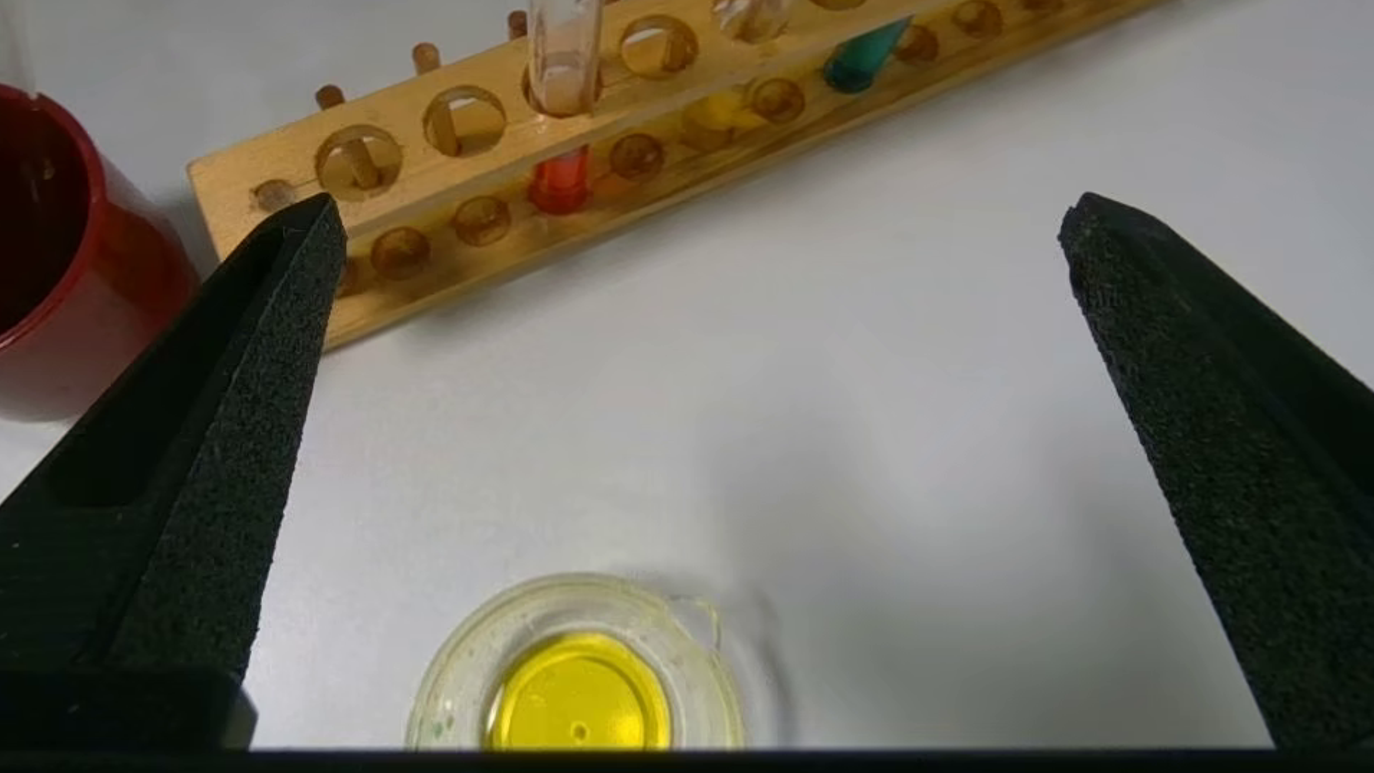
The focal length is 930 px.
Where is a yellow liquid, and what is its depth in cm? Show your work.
Position in the image: (578, 700)
Opposite edges: (498, 690), (663, 690)
Apparent size = 663 - 498 = 165 px
Physical size: about 5.0 cm
Depth = focal length * physical size / apparent size = 930 * 5.0 / 165 = 28.2 cm
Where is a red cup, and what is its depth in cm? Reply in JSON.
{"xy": [3, 293], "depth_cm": 29.1}
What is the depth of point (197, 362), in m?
0.089
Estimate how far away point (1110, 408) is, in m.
0.323
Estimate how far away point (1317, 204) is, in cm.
35.7
